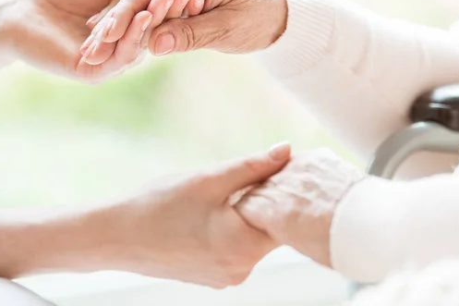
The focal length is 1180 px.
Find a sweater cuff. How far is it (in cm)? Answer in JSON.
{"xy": [368, 230], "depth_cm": 101.2}
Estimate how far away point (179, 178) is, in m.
1.215
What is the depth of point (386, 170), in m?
1.275
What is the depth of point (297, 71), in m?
1.349
